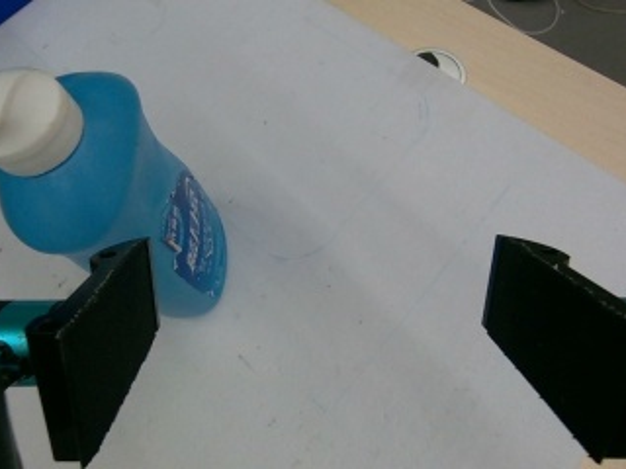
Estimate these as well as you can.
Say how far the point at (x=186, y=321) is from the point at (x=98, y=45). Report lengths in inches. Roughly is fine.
11
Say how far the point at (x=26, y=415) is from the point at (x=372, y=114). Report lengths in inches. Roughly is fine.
13
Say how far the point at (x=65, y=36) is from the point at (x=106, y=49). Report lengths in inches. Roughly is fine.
2
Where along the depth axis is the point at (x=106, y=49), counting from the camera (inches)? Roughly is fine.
15
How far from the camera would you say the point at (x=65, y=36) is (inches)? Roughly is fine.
15
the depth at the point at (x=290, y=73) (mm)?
353
